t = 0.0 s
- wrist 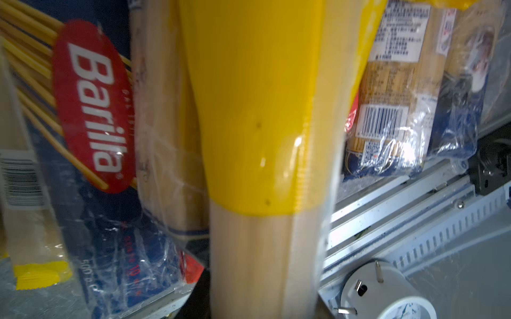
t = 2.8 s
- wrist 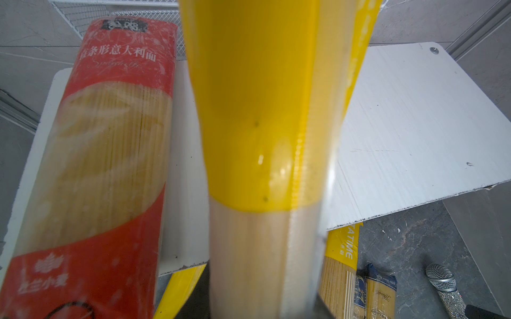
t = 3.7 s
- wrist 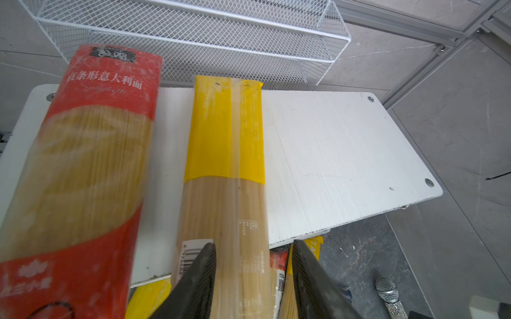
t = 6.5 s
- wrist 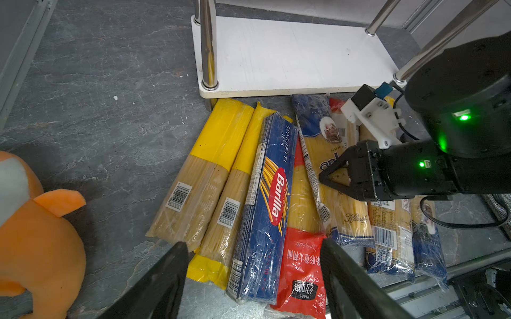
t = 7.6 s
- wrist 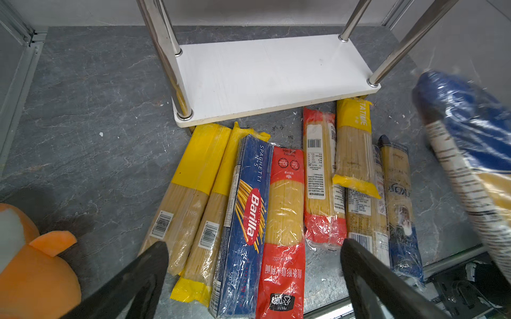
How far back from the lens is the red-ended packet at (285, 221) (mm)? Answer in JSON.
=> {"result_mm": 322}
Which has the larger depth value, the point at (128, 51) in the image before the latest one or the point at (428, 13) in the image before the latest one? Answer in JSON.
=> {"result": "point at (428, 13) in the image before the latest one"}
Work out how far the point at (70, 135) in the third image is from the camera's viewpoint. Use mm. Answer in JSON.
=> {"result_mm": 140}
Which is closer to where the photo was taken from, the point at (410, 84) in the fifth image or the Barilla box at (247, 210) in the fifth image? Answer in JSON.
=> {"result": "Barilla box at (247, 210) in the fifth image"}
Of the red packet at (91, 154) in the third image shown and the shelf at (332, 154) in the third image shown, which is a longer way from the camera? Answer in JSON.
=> {"result": "shelf"}
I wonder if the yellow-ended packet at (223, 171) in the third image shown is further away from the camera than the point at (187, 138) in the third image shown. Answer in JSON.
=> {"result": false}
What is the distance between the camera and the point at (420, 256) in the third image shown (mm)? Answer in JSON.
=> {"result_mm": 596}
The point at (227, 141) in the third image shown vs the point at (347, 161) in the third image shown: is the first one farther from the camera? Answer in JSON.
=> {"result": false}
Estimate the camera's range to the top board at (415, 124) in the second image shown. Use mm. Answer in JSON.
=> {"result_mm": 201}
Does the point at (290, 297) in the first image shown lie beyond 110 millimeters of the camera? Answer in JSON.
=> {"result": false}
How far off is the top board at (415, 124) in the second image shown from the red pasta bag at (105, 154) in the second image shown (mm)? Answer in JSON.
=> {"result_mm": 293}
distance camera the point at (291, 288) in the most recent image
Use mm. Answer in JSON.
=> {"result_mm": 281}
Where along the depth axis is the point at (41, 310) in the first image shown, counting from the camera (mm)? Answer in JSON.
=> {"result_mm": 160}
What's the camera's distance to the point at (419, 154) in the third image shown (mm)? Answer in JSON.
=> {"result_mm": 593}
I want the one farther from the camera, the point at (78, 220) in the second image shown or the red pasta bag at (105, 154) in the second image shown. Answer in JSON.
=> {"result": "red pasta bag at (105, 154) in the second image shown"}
